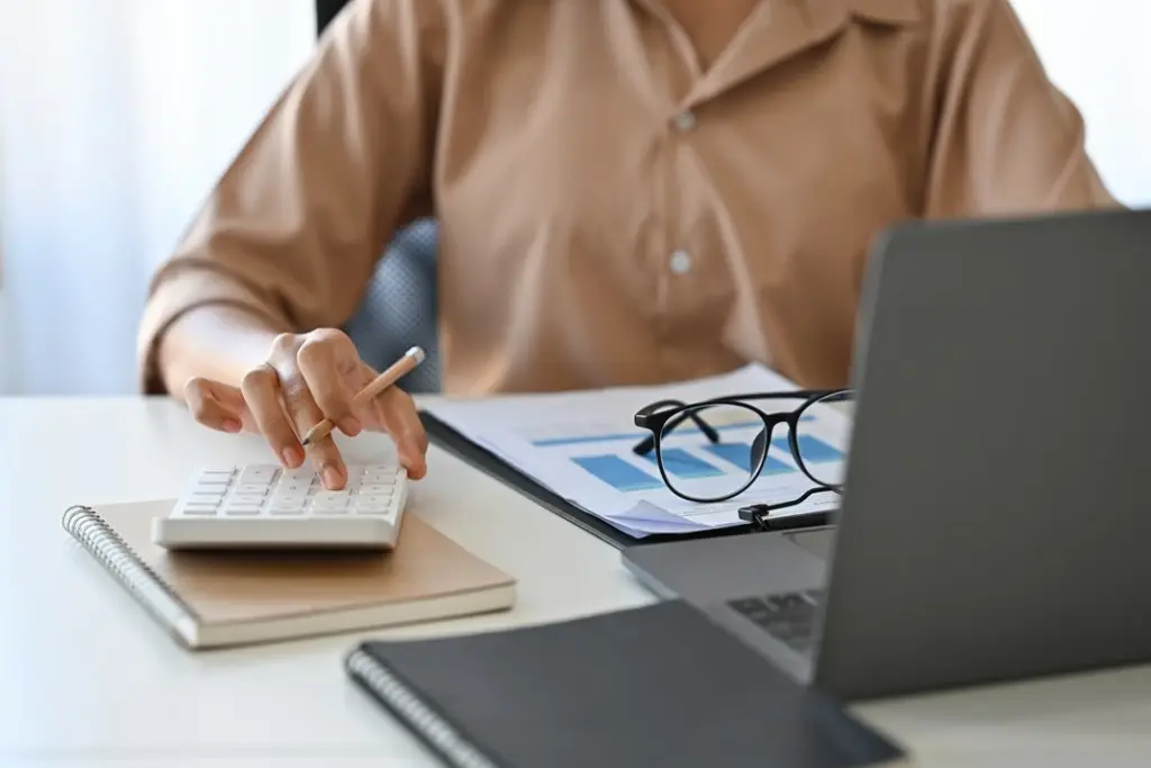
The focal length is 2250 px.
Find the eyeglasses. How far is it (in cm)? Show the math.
Position in the image: (740, 444)
Endpoints: (632, 449), (836, 449)
Span in the image = 836 − 632 = 204 px
Real span ≈ 11.0 cm
Distance = focal length × real span ÷ span in the image = 2250 × 11.0 ÷ 204 = 121.3 cm
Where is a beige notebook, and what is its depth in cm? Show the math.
Position in the image: (284, 580)
Endpoints: (63, 525), (513, 597)
Span in the image = √((513 − 63)² + (597 − 525)²) = 456 px
Real span ≈ 20.2 cm
Distance = focal length × real span ÷ span in the image = 2250 × 20.2 ÷ 456 = 99.7 cm
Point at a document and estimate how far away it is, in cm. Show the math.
Position in the image: (631, 479)
Endpoints: (431, 410), (842, 462)
Span in the image = √((842 − 431)² + (462 − 410)²) = 414 px
Real span ≈ 22.8 cm
Distance = focal length × real span ÷ span in the image = 2250 × 22.8 ÷ 414 = 123.9 cm
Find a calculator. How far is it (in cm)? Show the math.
Position in the image: (286, 511)
Endpoints: (152, 522), (405, 503)
Span in the image = √((405 − 152)² + (522 − 503)²) = 254 px
Real span ≈ 11.7 cm
Distance = focal length × real span ÷ span in the image = 2250 × 11.7 ÷ 254 = 103.6 cm
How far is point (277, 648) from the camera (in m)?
0.96
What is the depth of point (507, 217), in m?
1.54
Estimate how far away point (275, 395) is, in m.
1.17
